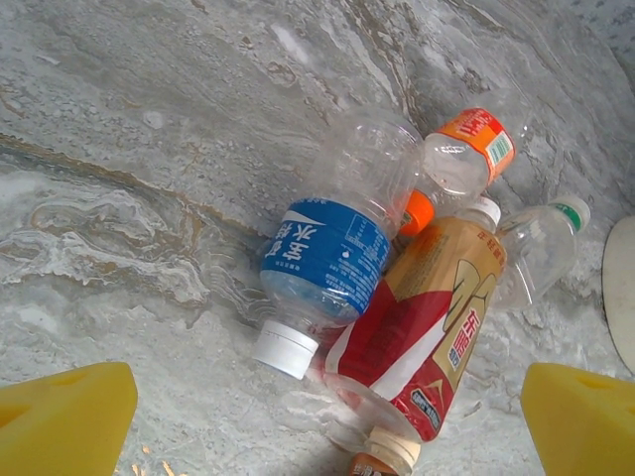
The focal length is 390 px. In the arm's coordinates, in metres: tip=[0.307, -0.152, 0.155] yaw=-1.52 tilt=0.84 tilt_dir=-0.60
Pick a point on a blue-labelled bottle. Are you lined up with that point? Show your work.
Blue-labelled bottle: at (324, 258)
Where the gripper would land if lowered straight down: (184, 345)
Offset right in the picture ≈ 0.051 m
Offset up in the picture ≈ 0.043 m
Picture right, in the arm's axes = (cos(yaw), sin(yaw)) = (cos(-1.52), sin(-1.52)) = (0.051, -0.999)
Picture up, in the arm's axes = (-sin(yaw), cos(yaw)) = (0.999, 0.051)
Move = offset right × picture right + offset up × picture up = 0.051 × (0.051, -0.999) + 0.043 × (0.999, 0.051) = (0.046, -0.049) m
Goal = tip + move = (0.307, -0.152) + (0.046, -0.049) = (0.353, -0.201) m
Distance to move = √(0.046² + (-0.049)²) = 0.067 m
Lined up (within 0.02 m)? 0.067 ≥ 0.02, so no
